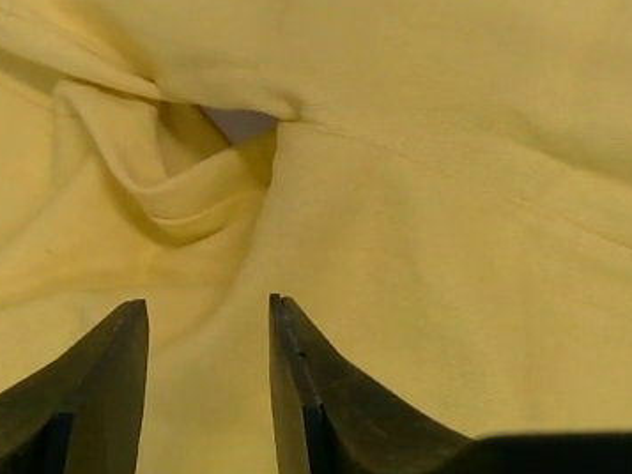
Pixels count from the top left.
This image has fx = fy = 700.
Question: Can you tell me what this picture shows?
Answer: Two dark gripper fingers point toward a rumpled piece of yellow cloth with folds, a seam and a small gap showing something greyish beneath.

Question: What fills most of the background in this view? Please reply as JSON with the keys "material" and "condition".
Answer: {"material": "fabric", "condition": "creased and folded"}

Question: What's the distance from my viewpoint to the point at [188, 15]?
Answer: Roughly 10.6 in from the viewpoint.

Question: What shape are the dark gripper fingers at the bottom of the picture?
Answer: Tapered, narrowing toward the tips

